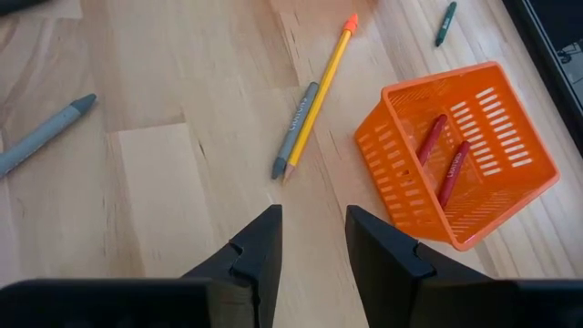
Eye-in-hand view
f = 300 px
Question: How far does the grey crayon at (295, 130) lie from the point of view of this shot? Reply in plain English.
Answer: The depth at the grey crayon at (295, 130) is 21.9cm.

Question: How far is it from the spot at (25, 212) over to the grey crayon at (295, 130)? Reply in plain English.
Answer: A straight line from the spot at (25, 212) to the grey crayon at (295, 130) would be 16.2cm long.

Question: From the camera's point of view, is the spot at (96, 263) more than 11cm away?
Answer: yes

